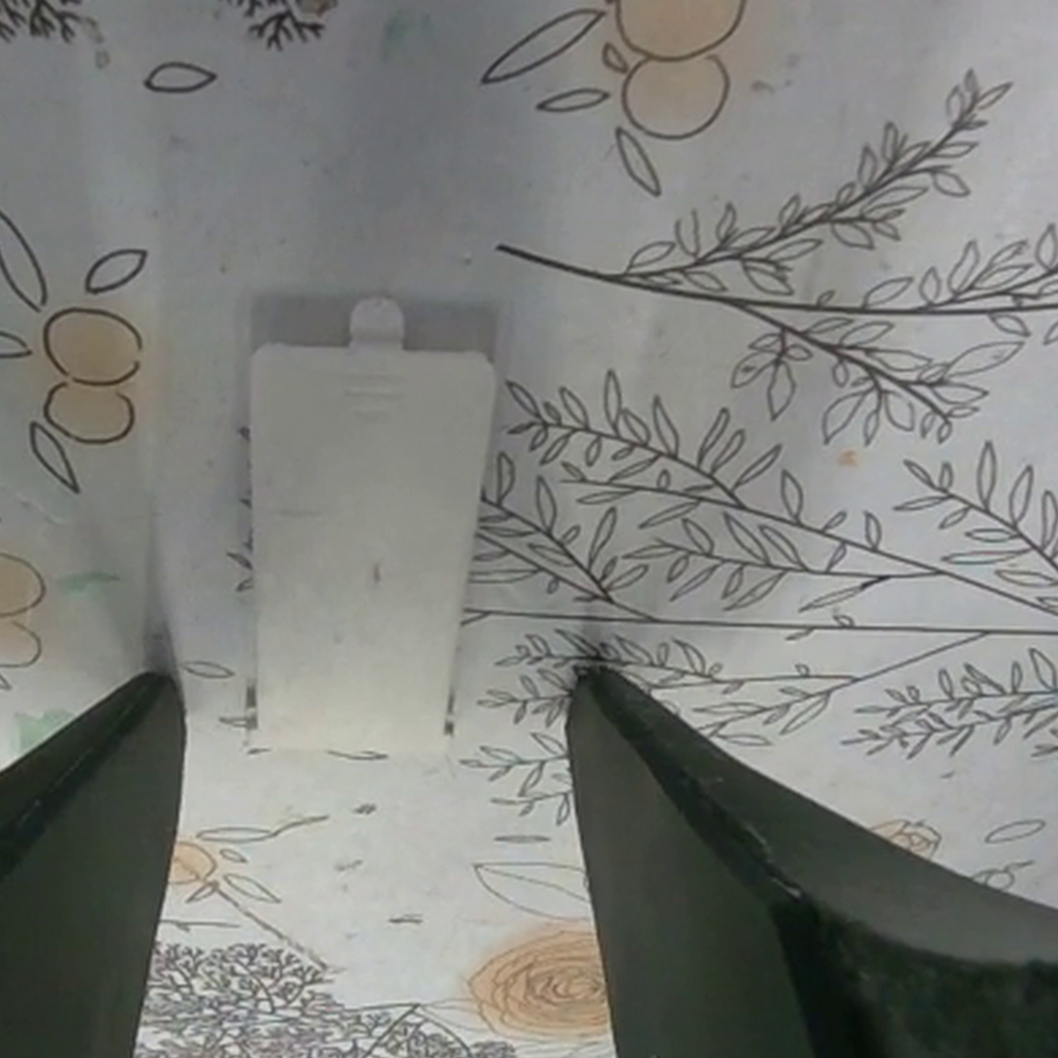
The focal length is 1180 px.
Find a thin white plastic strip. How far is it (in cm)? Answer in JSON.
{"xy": [373, 410], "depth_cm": 12.0}
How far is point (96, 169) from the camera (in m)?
0.102
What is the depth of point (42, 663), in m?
0.146
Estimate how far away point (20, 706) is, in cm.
15.2
